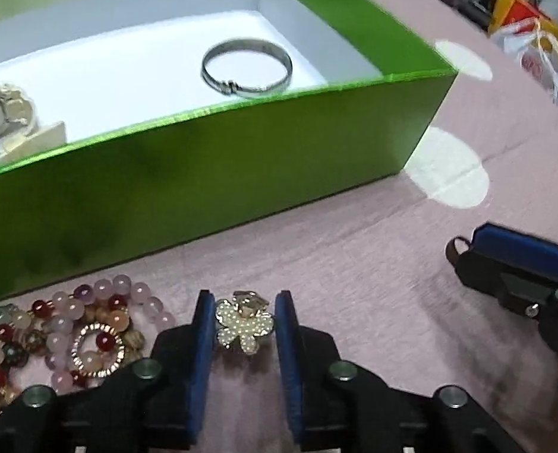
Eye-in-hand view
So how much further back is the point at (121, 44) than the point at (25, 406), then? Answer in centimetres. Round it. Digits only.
17

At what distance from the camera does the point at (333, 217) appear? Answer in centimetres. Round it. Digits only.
18

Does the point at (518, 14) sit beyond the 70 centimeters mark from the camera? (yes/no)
Yes

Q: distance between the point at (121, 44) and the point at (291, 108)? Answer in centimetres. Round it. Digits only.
19

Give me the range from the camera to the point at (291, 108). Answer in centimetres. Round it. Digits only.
11

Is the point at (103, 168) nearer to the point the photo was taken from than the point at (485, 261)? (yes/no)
Yes

